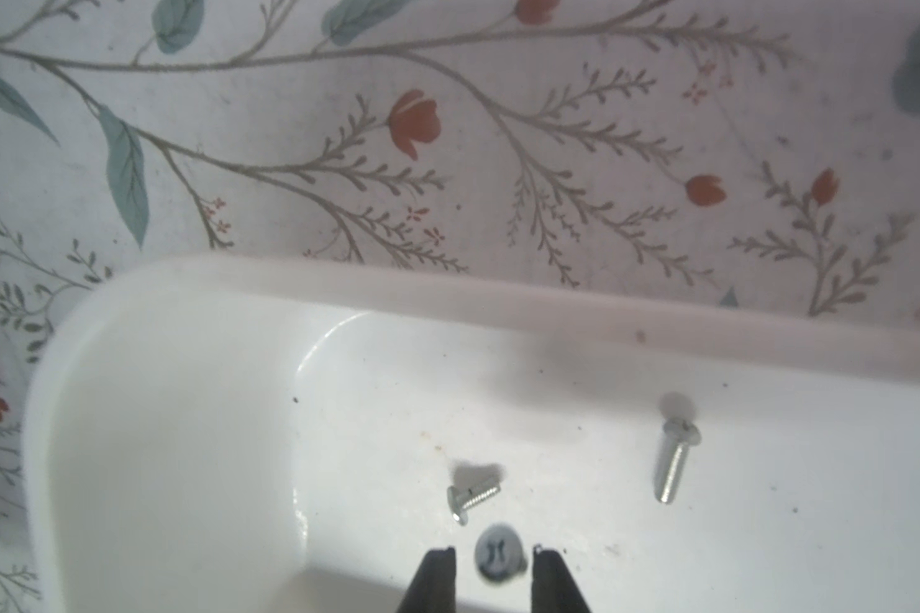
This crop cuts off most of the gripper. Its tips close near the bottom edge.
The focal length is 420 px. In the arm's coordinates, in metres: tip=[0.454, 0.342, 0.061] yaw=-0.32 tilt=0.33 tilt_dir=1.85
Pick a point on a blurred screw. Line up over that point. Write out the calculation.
Blurred screw: pixel (500, 561)
Going straight down, the gripper lands at: (516, 486)
Error right in the image ≈ -0.005 m
Error up in the image ≈ -0.026 m
Image right, in the arm's axes = (cos(yaw), sin(yaw)) = (cos(-0.32), sin(-0.32)) = (0.949, -0.315)
Image up, in the arm's axes = (-sin(yaw), cos(yaw)) = (0.315, 0.949)
Move = error right × image right + error up × image up = -0.005 × (0.949, -0.315) + (-0.026) × (0.315, 0.949) = (-0.013, -0.023) m
Target = tip + move = (0.454, 0.342) + (-0.013, -0.023) = (0.441, 0.319) m
Length of the move = √((-0.013)² + (-0.023)²) = 0.026 m
Lined up before moving (within 0.02 m)? 0.026 ≥ 0.02, so no
